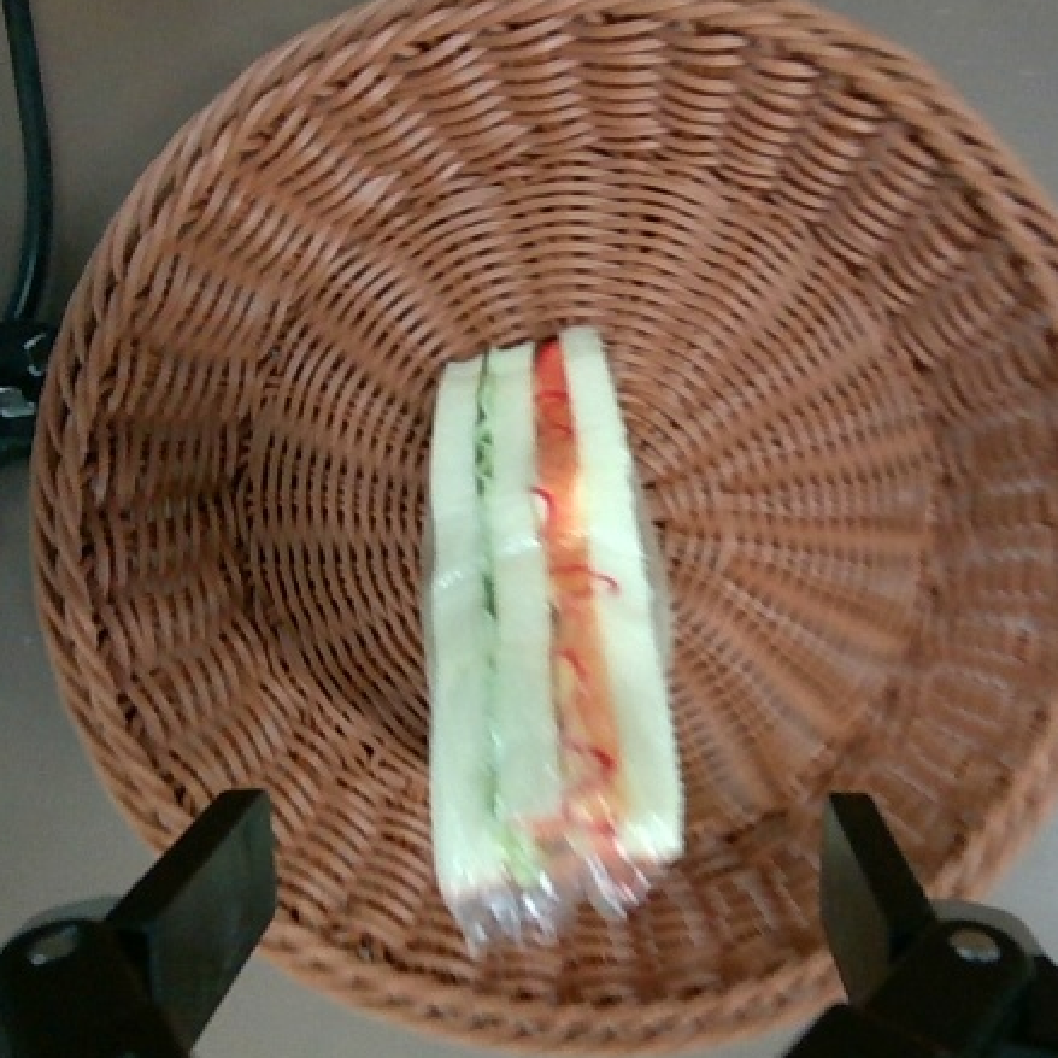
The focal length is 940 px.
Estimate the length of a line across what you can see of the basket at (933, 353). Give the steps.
Physical size ≈ 29.1 cm
Edge pixels: (139, 830), (1026, 176)
Size in the image = √((1026 − 139)² + (830 − 176)²) = 1102 px
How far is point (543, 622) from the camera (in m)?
0.206
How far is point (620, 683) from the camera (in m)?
0.197
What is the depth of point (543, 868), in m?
0.178
